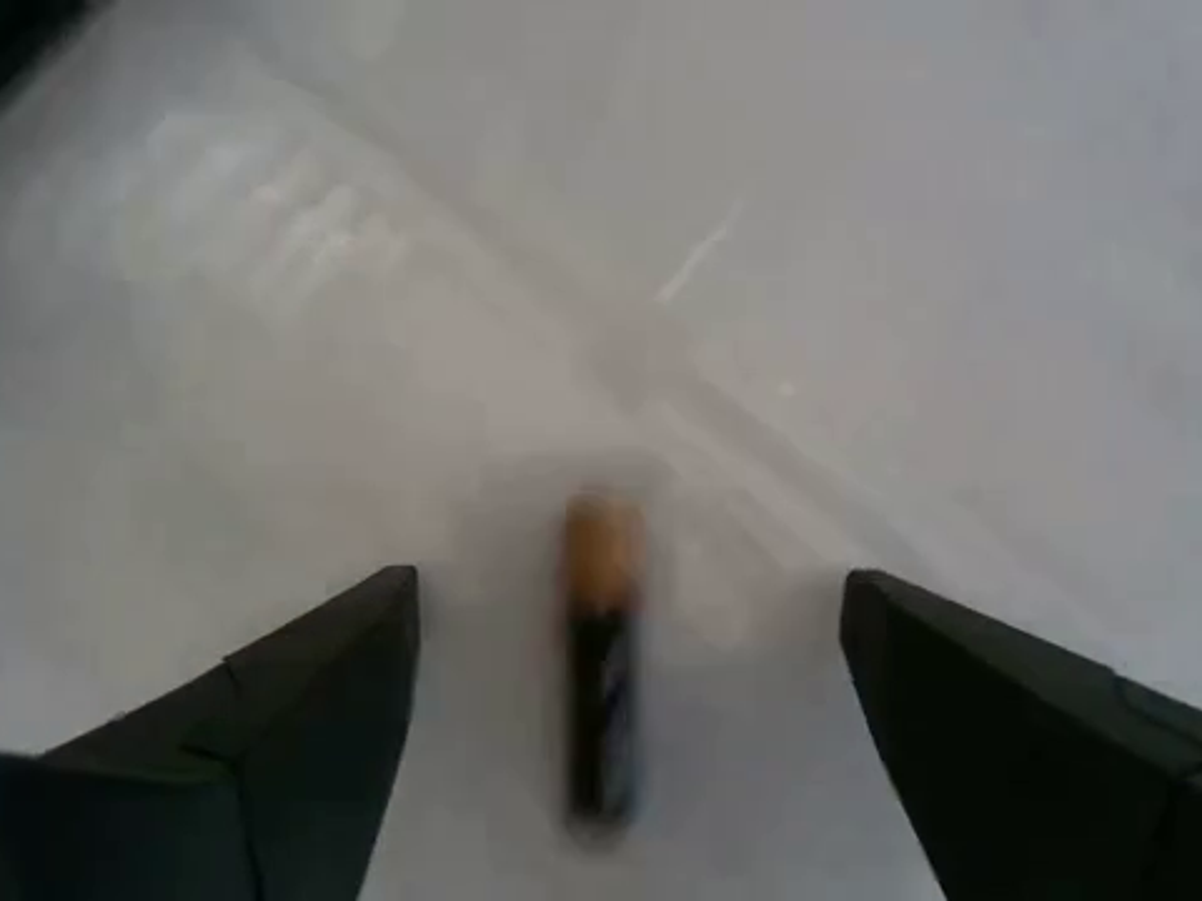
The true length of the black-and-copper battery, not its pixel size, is 48 mm.
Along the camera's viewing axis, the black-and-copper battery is 118 mm out.
